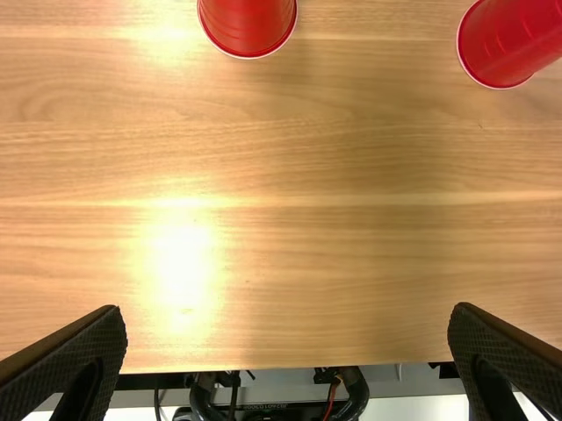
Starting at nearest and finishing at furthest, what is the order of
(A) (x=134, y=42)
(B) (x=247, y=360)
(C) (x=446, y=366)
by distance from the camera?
(A) (x=134, y=42)
(B) (x=247, y=360)
(C) (x=446, y=366)

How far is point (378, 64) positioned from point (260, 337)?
304mm

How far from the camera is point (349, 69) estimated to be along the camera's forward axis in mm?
342

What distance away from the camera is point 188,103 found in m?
0.333

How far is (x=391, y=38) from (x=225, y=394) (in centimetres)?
41.4

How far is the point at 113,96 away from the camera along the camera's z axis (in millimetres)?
328

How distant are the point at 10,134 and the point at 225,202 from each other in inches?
8.37

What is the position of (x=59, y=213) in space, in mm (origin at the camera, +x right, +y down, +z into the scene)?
(-220, 5, 334)

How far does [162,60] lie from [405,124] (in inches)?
9.77

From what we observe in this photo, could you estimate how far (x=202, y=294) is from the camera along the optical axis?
0.350 meters

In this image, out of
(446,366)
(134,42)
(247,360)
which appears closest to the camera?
(134,42)

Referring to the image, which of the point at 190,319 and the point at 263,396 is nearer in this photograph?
the point at 190,319

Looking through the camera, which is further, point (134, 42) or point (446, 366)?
point (446, 366)

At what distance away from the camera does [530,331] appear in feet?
1.243

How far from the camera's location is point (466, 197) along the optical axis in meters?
0.361

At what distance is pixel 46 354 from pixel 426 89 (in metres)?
0.374

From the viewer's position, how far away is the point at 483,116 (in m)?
0.355

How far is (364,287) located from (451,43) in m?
0.267

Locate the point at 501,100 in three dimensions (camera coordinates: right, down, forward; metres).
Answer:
(0.228, -0.114, 0.355)

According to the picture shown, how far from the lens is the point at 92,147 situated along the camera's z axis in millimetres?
330

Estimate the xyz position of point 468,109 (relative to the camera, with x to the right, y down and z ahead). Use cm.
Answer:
(19.1, -10.4, 35.4)

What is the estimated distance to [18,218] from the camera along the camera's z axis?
13.04 inches
